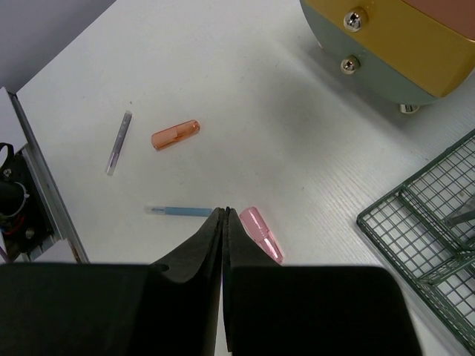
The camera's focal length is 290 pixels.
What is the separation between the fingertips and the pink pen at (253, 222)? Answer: 10.2 inches
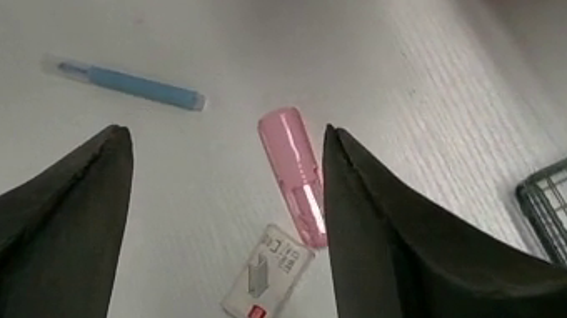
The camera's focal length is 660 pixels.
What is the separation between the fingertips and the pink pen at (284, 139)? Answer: 9.9 inches
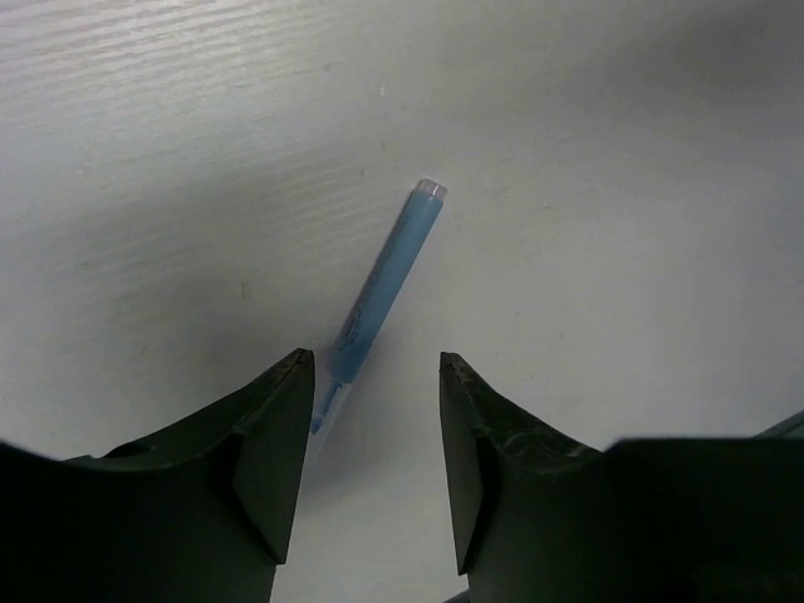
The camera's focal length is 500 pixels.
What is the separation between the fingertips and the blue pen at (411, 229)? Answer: 2.1 inches
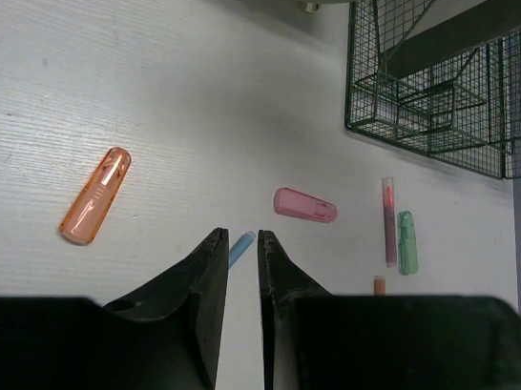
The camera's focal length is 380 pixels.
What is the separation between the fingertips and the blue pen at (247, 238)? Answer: 9.1 inches
